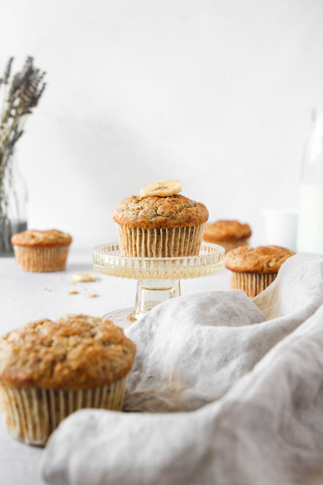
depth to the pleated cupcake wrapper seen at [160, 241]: 0.519 metres
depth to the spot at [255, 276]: 0.595 metres
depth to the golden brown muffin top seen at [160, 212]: 0.506 metres
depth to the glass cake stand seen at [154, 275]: 0.499 metres
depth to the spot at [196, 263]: 0.504 metres
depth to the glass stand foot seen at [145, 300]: 0.541 metres
